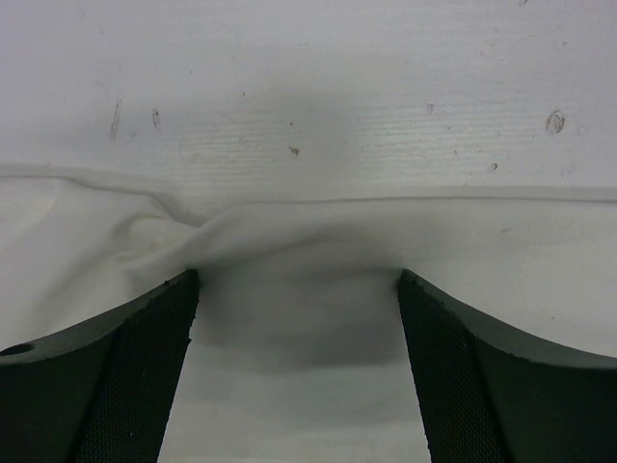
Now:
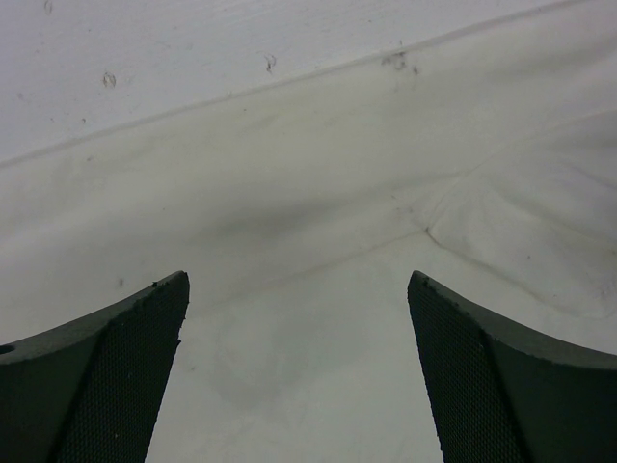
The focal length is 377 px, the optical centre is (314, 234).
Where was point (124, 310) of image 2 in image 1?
on the gripper
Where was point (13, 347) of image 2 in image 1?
on the gripper
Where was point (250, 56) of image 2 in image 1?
out of view
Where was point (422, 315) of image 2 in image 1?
on the gripper
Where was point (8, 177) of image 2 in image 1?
[372, 213]
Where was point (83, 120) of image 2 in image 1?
[497, 166]
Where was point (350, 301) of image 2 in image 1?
out of view
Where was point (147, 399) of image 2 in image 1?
on the gripper
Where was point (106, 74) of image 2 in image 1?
[558, 113]
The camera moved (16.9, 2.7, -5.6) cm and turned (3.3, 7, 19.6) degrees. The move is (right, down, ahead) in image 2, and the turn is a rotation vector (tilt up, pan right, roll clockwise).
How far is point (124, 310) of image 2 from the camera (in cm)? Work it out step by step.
Match in image 1: it moves with the camera, so can't triangulate
Depth by eye: about 10.3 cm
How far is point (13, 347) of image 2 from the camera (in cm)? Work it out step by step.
Match in image 1: it moves with the camera, so can't triangulate
Depth by eye: about 7.7 cm
